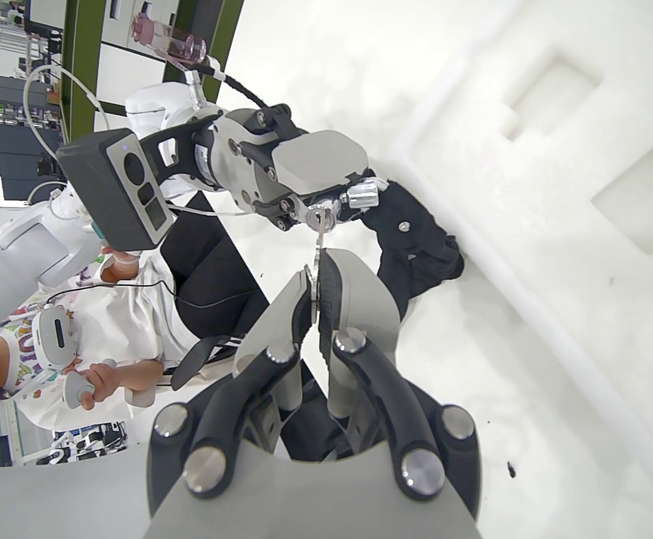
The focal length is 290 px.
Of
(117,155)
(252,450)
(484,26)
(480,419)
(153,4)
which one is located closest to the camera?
(252,450)

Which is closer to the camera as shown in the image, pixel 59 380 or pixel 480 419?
pixel 480 419

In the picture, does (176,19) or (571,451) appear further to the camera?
(176,19)

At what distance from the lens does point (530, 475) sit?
24.3 cm

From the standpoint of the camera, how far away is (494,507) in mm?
269

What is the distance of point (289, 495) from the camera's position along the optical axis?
0.052 metres

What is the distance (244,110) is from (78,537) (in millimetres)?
424

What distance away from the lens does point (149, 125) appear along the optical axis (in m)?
0.263

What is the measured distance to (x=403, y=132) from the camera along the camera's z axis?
24.3 centimetres

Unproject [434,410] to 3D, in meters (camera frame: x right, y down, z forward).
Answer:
(0.028, 0.037, 0.074)

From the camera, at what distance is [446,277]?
0.249 m

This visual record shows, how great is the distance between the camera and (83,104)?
714mm

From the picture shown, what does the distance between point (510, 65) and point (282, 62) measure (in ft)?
1.022

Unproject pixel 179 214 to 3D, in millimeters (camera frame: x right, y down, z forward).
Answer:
(-403, -148, 772)

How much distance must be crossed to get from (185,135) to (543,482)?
42.5 centimetres

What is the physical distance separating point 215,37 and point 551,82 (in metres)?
0.894

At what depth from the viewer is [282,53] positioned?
1.271 ft

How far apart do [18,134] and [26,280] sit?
5.306 meters

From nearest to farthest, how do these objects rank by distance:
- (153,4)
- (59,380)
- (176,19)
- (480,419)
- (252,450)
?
(252,450), (480,419), (59,380), (176,19), (153,4)

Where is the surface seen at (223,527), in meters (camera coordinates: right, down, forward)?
(-0.018, 0.045, 0.048)

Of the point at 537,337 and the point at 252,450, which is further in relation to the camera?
the point at 537,337

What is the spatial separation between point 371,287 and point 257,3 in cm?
51.8

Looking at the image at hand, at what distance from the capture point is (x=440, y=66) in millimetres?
249
